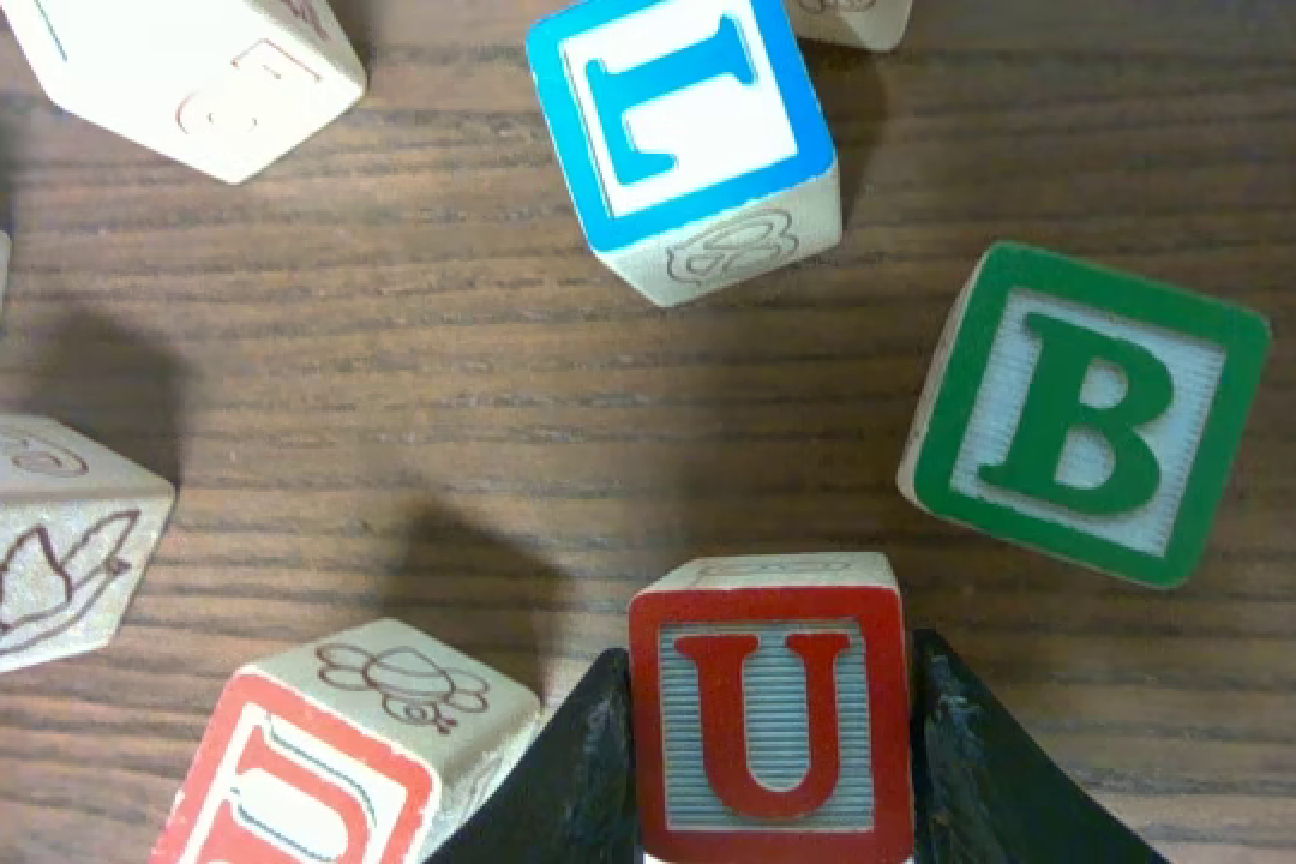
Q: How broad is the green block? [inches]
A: Around 1.2 inches across.
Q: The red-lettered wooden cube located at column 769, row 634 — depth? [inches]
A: The depth is 3.1 inches.
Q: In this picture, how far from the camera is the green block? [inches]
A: Depth: 3.2 inches.
